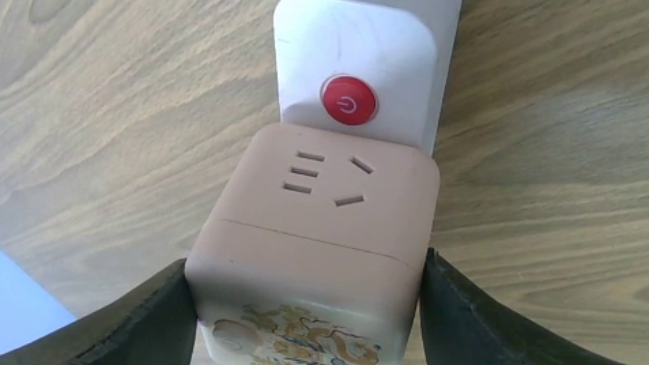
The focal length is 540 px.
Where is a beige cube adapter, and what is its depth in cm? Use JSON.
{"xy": [304, 270], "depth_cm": 12.7}
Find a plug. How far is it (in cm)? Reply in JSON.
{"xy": [363, 52], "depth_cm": 14.3}
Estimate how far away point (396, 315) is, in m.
0.124
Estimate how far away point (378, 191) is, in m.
0.143
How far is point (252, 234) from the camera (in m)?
0.134
